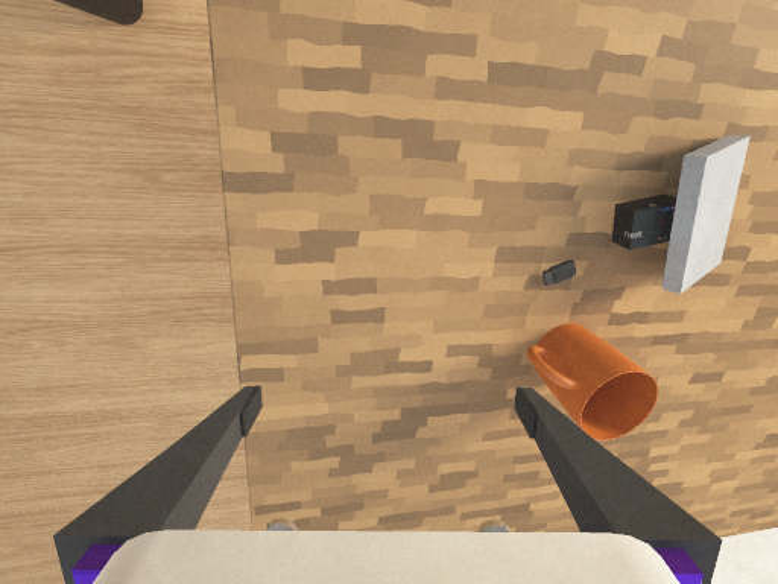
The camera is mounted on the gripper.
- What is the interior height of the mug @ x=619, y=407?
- About 93 millimetres.
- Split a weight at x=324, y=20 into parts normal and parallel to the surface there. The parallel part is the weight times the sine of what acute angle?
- About 0°.
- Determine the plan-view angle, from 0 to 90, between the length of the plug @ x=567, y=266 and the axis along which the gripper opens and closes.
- About 19°.
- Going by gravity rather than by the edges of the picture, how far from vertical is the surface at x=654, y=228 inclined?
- About 90°.
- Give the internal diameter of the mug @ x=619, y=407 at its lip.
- About 81 millimetres.
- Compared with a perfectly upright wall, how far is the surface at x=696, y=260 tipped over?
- About 66°.
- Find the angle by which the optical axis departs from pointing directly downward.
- About 28°.
